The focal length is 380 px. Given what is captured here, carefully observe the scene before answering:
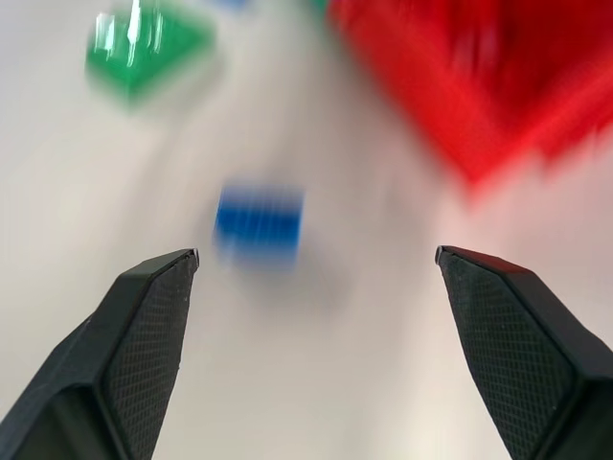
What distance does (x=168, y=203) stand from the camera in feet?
0.584

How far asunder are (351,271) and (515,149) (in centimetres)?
8.2

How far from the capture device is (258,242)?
0.148 meters

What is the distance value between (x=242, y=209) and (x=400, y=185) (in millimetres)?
80

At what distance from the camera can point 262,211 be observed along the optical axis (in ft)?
0.503

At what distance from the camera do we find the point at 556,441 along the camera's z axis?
0.060 meters

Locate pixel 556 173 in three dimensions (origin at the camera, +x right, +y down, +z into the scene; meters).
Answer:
(0.128, -0.028, 0.187)

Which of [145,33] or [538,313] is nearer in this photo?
[538,313]

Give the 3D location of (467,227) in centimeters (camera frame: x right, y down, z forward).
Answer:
(7.8, -0.1, 17.5)

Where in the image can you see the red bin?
[478,86]

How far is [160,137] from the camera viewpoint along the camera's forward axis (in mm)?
195

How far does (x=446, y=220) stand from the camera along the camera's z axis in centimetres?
17.7

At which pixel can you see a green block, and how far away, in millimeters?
(144, 48), 189 millimeters

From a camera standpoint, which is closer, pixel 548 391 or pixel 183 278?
pixel 548 391

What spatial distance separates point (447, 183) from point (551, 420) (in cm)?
14.0

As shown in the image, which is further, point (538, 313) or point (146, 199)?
point (146, 199)

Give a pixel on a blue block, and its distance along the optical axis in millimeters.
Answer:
(259, 221), 151 millimeters

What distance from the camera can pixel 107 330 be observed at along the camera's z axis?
0.063 m

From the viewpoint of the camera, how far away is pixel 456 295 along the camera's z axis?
0.309 ft

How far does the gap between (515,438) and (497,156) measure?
0.118m
